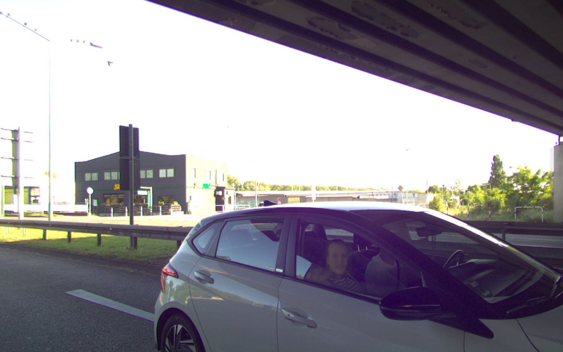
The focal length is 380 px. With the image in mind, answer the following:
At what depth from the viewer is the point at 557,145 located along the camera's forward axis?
20.7 metres

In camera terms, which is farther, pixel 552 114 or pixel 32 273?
pixel 552 114

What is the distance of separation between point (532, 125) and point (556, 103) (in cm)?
421

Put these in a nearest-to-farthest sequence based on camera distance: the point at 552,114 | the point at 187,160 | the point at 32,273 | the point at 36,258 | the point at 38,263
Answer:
the point at 32,273, the point at 38,263, the point at 36,258, the point at 552,114, the point at 187,160

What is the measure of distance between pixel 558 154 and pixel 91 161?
175 ft

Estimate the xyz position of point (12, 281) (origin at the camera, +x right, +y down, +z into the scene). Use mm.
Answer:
(-5226, 2009, 7747)

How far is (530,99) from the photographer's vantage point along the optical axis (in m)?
14.8

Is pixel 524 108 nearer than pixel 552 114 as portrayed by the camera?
Yes

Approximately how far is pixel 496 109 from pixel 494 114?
572 millimetres

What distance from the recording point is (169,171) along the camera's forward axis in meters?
49.7

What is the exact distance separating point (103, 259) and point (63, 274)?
1.30m

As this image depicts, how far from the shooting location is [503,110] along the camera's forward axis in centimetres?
1493

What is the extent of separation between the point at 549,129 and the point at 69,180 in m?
70.5

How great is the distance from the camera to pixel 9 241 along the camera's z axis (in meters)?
14.4

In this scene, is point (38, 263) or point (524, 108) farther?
point (524, 108)

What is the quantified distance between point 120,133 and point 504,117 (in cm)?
1498

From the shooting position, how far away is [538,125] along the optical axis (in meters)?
17.5

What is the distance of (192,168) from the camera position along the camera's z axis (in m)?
50.1

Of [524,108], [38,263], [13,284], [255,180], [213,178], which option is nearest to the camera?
[13,284]

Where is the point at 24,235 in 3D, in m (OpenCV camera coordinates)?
(-11.26, 2.57, 17.55)

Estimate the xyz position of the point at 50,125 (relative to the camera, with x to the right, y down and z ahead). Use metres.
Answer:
(-11.57, -2.43, 20.19)

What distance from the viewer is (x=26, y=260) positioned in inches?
425

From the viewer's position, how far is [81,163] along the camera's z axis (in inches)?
2155
